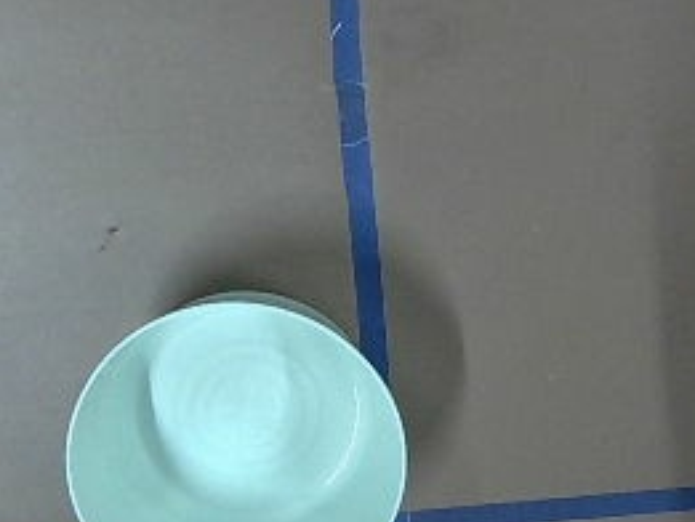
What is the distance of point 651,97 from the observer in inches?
17.52

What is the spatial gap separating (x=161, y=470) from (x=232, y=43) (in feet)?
0.552

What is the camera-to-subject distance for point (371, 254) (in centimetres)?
46.6

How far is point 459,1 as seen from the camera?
436 mm

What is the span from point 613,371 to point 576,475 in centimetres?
4.5

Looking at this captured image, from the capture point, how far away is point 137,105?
450mm

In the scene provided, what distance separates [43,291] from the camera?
1.553 ft

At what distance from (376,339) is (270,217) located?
6.3 centimetres

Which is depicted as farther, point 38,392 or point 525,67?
point 38,392

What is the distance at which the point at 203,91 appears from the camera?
1.470 feet

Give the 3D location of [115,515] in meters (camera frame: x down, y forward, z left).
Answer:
(0.092, 0.465, 0.084)

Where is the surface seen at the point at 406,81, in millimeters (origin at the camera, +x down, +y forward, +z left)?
(-66, 445, -21)

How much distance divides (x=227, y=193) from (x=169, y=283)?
42 mm

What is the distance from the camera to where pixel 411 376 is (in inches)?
18.94

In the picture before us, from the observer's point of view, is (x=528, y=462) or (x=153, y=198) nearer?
(x=153, y=198)

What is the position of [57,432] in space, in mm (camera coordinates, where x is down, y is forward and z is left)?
(65, 491, 112)

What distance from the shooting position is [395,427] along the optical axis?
0.441 metres

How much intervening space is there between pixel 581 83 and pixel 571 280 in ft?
0.249

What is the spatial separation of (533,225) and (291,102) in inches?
4.00

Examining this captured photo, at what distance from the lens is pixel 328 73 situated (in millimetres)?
445
